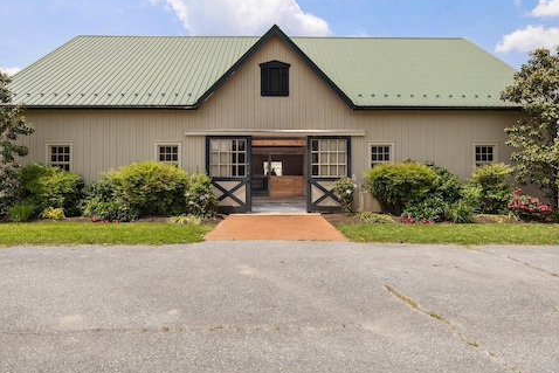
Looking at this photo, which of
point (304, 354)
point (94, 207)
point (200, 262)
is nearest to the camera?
point (304, 354)

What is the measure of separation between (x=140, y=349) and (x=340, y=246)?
532 centimetres

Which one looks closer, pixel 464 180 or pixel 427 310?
pixel 427 310

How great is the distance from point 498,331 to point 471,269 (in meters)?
2.52

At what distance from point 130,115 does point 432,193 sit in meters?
12.1

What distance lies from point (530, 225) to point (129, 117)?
1505 cm

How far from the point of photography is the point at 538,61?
38.8 feet

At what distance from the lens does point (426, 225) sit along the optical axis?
10532 millimetres

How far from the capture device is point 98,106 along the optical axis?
12528 millimetres

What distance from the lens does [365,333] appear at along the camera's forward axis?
3682 mm

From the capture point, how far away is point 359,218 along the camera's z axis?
11787mm

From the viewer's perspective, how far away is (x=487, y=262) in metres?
6.50

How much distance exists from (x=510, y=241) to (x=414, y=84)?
27.0ft

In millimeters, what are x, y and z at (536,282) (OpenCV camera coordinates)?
(4192, 1552, 5346)

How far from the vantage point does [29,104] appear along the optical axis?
12.5 metres

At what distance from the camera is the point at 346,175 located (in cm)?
1315

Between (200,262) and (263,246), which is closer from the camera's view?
(200,262)

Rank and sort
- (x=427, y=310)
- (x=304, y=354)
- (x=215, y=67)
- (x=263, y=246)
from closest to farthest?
(x=304, y=354) → (x=427, y=310) → (x=263, y=246) → (x=215, y=67)

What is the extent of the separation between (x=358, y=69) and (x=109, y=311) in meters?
14.5

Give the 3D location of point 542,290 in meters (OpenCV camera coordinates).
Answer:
(3.99, 1.57, 4.98)

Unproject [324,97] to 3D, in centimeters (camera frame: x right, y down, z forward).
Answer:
(184, -364, 1297)

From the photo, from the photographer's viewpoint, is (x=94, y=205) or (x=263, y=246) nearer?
(x=263, y=246)

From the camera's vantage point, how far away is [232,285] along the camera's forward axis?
5090 millimetres
